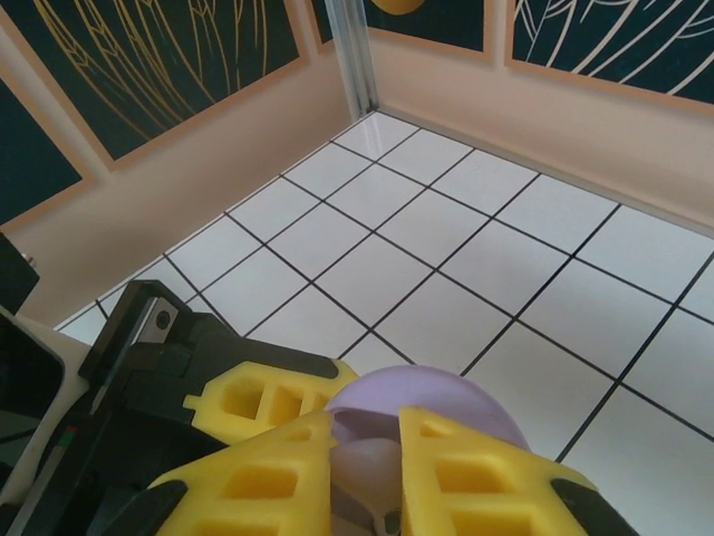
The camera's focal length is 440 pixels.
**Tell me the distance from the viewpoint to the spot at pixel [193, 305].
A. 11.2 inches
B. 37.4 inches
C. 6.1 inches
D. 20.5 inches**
D

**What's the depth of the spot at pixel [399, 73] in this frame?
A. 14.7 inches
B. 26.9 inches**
B

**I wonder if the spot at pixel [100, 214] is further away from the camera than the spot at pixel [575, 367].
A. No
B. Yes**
B

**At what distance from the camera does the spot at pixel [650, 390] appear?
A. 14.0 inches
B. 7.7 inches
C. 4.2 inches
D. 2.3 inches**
A

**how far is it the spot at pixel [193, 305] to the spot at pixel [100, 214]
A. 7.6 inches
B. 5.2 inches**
A

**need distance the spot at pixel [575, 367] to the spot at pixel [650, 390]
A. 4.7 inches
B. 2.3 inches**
B

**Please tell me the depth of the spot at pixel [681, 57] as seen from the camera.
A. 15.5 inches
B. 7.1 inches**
A

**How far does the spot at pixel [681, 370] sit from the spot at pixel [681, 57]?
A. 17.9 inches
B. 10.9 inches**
B

